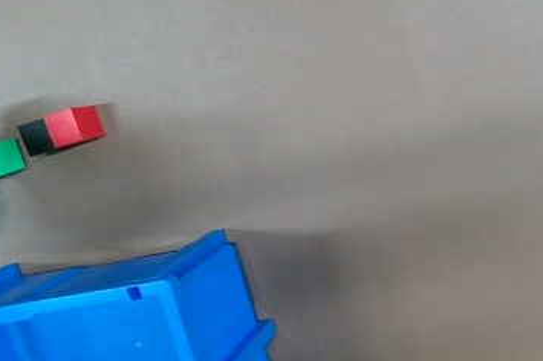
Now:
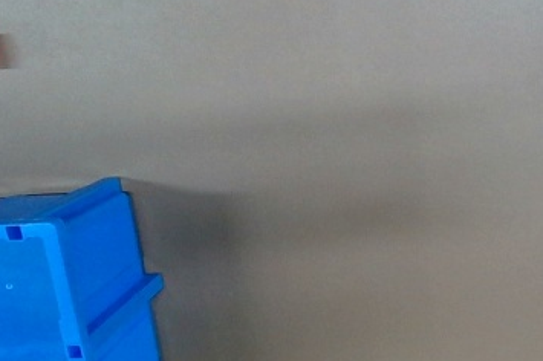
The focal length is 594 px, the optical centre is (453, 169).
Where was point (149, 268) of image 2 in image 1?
[260, 315]
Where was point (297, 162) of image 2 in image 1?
[390, 194]
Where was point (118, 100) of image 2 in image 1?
[214, 154]
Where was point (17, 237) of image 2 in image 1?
[137, 297]
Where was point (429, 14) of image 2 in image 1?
[503, 24]
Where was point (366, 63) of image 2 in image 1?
[446, 83]
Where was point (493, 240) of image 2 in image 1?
out of view
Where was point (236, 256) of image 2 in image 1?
[341, 294]
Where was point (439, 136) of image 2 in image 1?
[531, 148]
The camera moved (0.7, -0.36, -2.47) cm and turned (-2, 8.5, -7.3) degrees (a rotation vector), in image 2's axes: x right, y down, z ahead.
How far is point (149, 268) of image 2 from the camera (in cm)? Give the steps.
Match in image 1: (260, 315)
Lens distortion: small
Corrected for the turn = (260, 315) rotated by (2, -8.5, 7.3) degrees = (142, 269)
Shift in x = 142 - 149 = -7 px, too small to triangulate
Depth ≈ 68.1 cm
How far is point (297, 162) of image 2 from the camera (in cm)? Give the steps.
Match in image 1: (390, 194)
Lens distortion: small
Corrected for the turn = (390, 194) rotated by (2, -8.5, 7.3) degrees = (298, 160)
Shift in y = 160 - 162 = -2 px, too small to triangulate
Depth ≈ 64.1 cm
